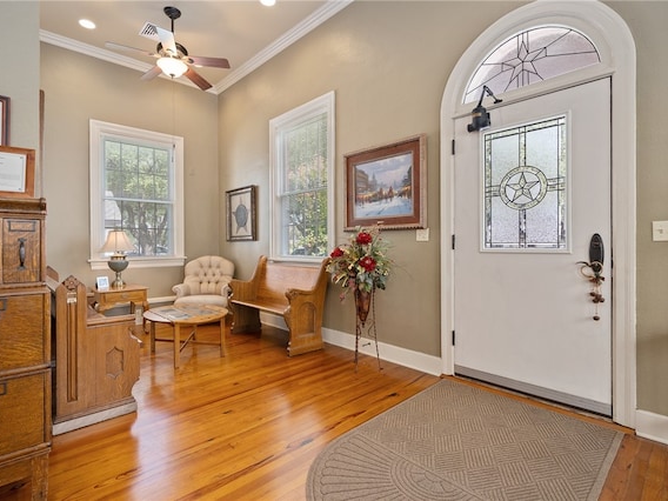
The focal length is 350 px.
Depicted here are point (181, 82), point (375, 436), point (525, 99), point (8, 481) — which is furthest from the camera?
point (181, 82)

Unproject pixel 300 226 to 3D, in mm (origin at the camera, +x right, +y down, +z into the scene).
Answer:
(-430, -308, 4512)

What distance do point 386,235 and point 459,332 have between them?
3.61 ft

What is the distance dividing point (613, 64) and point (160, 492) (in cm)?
342

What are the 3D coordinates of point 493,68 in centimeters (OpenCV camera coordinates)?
(125, -143, 278)

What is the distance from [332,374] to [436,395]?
89 centimetres

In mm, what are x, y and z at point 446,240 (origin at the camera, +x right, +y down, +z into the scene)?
(948, -84, 2982)

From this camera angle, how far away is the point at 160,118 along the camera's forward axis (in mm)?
5225

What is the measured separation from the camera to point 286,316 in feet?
11.6

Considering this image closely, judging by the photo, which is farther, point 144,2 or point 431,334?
point 144,2

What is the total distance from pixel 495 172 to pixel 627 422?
1.83 metres

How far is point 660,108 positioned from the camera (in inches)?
80.6

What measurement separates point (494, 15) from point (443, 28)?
42 cm

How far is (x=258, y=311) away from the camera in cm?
458

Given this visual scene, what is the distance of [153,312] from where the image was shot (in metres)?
3.51

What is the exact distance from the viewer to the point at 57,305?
6.80 feet

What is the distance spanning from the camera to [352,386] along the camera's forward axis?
280 centimetres

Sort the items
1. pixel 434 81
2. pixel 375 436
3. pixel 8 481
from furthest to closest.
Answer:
1. pixel 434 81
2. pixel 375 436
3. pixel 8 481

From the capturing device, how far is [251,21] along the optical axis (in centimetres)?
416

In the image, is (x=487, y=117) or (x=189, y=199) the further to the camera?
(x=189, y=199)

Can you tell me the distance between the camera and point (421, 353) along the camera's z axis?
3.17m

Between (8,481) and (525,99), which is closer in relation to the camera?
(8,481)

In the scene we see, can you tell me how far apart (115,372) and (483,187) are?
297 centimetres
